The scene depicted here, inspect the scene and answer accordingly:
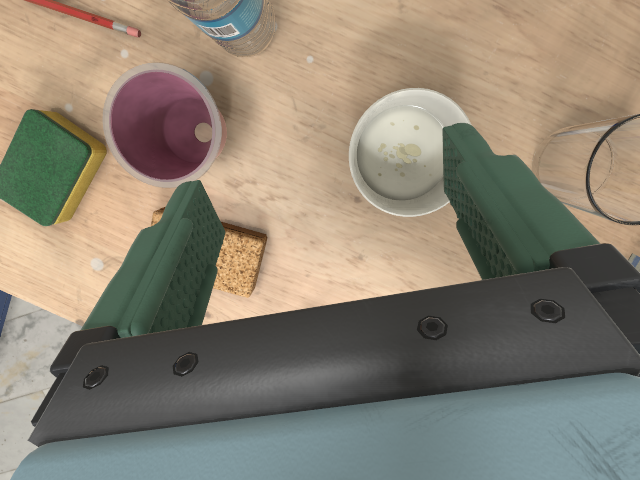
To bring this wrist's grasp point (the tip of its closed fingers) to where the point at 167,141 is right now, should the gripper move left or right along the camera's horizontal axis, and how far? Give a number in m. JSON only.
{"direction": "left", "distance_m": 0.142}

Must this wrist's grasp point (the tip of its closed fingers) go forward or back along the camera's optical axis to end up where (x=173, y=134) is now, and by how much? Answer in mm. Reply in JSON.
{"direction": "forward", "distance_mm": 196}

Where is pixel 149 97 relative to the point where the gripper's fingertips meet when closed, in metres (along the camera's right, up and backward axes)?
(-0.140, 0.093, -0.150)

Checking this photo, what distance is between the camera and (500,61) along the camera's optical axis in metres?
0.336

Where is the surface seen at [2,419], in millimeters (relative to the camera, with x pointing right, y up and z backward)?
(-1317, -745, -1544)

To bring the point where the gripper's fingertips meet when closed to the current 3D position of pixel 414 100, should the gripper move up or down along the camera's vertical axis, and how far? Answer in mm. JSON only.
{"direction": "up", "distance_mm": 93}

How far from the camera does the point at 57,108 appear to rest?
0.366 metres

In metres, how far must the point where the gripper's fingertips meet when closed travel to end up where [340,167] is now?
0.220

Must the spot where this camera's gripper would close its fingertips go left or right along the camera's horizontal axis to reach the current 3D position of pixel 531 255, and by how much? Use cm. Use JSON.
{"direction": "right", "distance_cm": 4.4}

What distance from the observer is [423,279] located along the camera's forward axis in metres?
0.389

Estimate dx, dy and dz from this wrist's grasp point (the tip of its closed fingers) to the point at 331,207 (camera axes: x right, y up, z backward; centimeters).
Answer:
(1.0, 1.0, -22.3)

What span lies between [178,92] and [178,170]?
0.066 m

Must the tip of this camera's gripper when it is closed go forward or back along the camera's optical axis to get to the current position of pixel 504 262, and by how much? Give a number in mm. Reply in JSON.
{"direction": "back", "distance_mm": 54}

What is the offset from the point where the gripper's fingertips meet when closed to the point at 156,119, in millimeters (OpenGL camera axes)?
(-145, 83, -176)

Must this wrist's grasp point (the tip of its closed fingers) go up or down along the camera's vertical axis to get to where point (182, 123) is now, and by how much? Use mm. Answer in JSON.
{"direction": "up", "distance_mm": 87}

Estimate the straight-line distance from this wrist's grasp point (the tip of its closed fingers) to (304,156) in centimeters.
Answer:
22.1

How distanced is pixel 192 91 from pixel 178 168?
0.212 feet

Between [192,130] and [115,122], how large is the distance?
0.087m

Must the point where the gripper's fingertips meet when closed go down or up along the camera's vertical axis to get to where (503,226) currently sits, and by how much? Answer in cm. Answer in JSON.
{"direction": "down", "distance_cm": 1.9}

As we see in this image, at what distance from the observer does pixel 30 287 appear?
0.414 m
